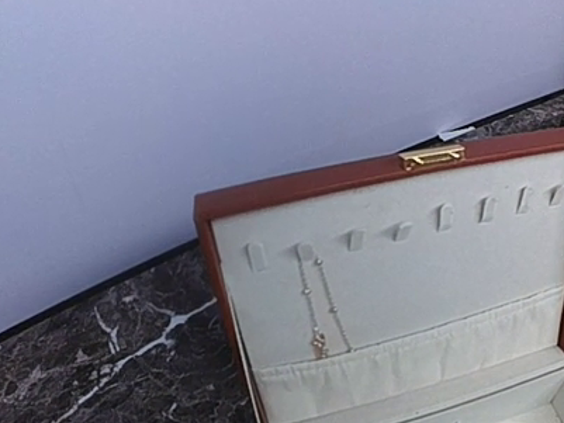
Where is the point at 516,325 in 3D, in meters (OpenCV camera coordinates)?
(0.158, 0.076, 0.293)

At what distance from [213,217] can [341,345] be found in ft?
0.38

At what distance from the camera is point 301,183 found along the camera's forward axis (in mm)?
229

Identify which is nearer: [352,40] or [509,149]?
[509,149]

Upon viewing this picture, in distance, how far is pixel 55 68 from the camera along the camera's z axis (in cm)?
38.6

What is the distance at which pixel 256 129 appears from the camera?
52.7 centimetres

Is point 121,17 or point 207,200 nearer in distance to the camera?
point 207,200

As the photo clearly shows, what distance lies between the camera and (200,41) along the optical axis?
442mm

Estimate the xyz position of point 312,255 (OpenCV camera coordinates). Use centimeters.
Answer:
(1.6, 2.2, 24.8)

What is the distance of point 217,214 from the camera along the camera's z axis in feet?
0.73

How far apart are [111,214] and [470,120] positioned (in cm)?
53.1

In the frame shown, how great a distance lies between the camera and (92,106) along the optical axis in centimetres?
42.2

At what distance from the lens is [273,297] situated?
0.26 metres

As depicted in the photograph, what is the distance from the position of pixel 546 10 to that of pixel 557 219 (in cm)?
56.1

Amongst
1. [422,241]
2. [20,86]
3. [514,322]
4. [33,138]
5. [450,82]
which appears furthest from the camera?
[450,82]

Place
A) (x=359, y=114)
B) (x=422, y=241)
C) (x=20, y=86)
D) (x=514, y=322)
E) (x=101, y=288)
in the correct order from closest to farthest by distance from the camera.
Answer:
(x=422, y=241), (x=514, y=322), (x=20, y=86), (x=101, y=288), (x=359, y=114)

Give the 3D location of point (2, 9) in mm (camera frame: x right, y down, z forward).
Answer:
(-235, -171, 335)

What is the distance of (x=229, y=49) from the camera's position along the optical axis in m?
0.46

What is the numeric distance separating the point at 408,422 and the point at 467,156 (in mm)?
178

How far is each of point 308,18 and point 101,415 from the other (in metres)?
0.43

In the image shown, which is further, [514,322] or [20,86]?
[20,86]

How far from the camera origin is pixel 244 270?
0.25m

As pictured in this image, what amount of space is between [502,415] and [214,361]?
24.7 centimetres
